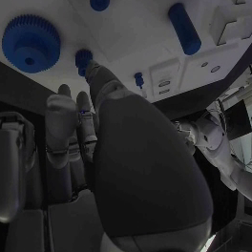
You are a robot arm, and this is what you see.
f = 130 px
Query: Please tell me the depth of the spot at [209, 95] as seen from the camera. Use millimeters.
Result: roughly 440 mm
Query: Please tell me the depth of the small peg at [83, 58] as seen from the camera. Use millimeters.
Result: roughly 133 mm
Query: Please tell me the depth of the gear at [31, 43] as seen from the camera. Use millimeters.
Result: roughly 85 mm
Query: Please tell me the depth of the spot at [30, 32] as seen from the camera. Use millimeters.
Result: roughly 80 mm
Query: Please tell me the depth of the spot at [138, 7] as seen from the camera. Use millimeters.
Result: roughly 89 mm
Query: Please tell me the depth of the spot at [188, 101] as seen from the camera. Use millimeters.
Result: roughly 444 mm
